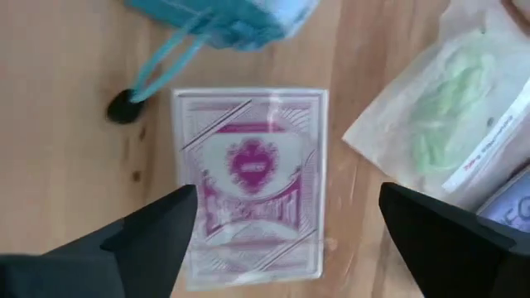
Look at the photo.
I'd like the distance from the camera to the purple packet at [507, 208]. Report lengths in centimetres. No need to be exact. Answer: About 15cm
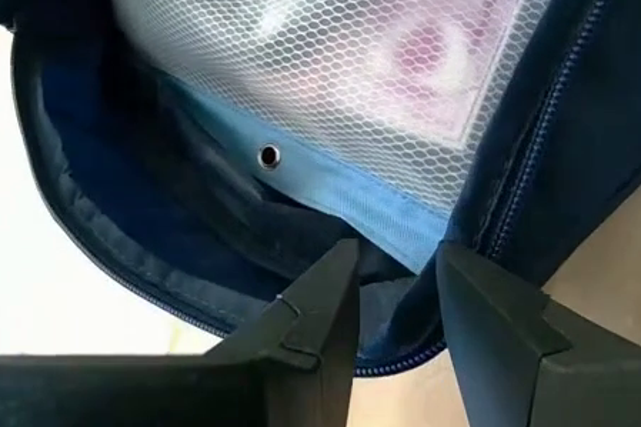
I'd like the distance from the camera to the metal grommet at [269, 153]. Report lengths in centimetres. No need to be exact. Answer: About 22cm
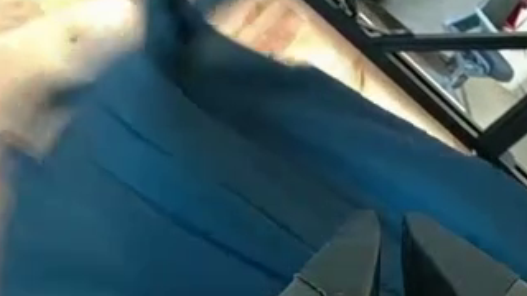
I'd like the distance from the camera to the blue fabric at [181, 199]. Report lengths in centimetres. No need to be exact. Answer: About 26cm
